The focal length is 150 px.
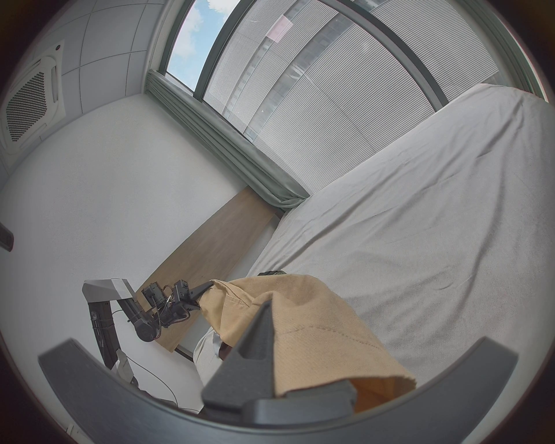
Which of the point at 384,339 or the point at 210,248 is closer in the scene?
the point at 384,339

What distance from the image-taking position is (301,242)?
0.748 meters

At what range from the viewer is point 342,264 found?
421 mm

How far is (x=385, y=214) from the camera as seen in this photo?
413 millimetres

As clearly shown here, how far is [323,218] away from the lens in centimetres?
76.3

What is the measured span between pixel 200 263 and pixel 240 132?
125.9 cm

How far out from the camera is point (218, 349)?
486mm

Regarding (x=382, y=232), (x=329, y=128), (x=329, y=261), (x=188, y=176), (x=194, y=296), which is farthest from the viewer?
(x=188, y=176)

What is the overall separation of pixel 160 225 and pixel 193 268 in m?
0.399

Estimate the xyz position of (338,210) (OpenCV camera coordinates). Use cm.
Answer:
(29.3, -5.5, 68.9)

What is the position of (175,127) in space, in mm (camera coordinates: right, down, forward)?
(-1127, -1058, 1290)

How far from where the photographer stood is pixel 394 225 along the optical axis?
0.355 m

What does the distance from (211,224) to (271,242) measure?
0.489m

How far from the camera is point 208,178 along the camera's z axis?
129.0cm

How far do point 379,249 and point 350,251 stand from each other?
10.1cm

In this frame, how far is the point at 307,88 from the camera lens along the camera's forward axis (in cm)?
88.4

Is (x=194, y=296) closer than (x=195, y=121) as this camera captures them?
Yes

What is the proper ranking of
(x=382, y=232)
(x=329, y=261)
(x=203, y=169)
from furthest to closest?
(x=203, y=169) → (x=329, y=261) → (x=382, y=232)

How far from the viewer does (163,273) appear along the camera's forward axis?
776 millimetres

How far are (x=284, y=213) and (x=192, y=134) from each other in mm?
1334

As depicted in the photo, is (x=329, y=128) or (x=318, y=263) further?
(x=329, y=128)

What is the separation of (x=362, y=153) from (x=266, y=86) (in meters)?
0.961

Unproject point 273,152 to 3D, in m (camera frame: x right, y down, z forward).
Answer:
(-0.035, -0.665, 1.342)
